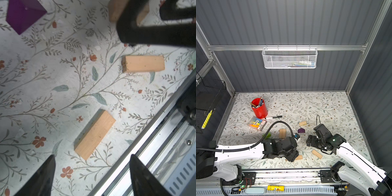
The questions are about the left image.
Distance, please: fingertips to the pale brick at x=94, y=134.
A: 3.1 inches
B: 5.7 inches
A
